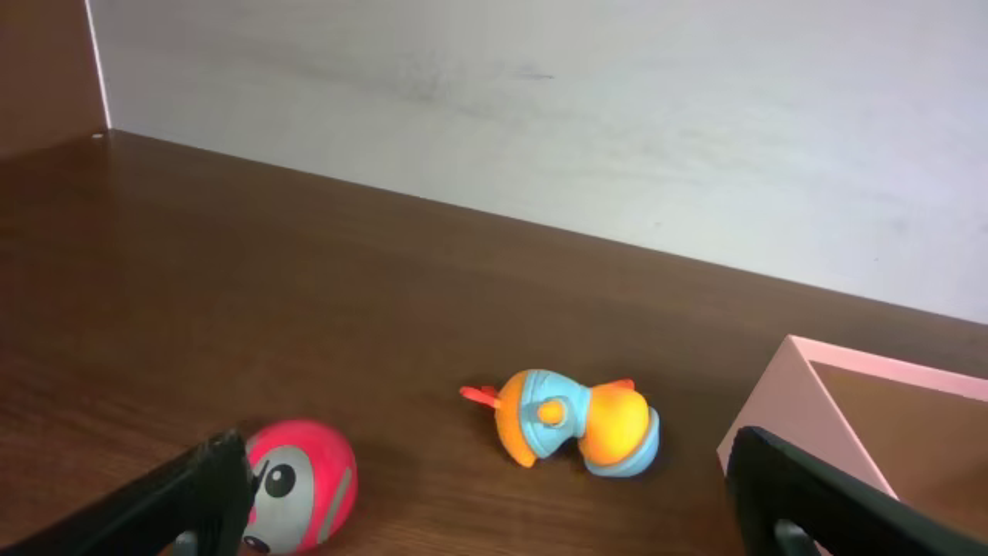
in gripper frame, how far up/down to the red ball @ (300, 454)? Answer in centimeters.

The TCP, moving up or down in gripper coordinates to center on the red ball @ (300, 454), needs to go 9 cm down.

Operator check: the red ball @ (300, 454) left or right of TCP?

To bring the tool in line with the red ball @ (300, 454), nudge it left.

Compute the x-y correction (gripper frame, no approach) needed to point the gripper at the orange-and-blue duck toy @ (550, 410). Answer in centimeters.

Aligning the claw with the orange-and-blue duck toy @ (550, 410) in the gripper's frame takes 3 cm right and 12 cm down.

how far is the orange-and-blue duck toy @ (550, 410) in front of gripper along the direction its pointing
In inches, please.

The approach depth from the fingertips to the orange-and-blue duck toy @ (550, 410) is about 6 in.

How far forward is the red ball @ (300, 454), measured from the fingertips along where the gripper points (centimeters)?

Along the gripper's pointing direction, the red ball @ (300, 454) lies ahead of the fingertips by 9 cm.

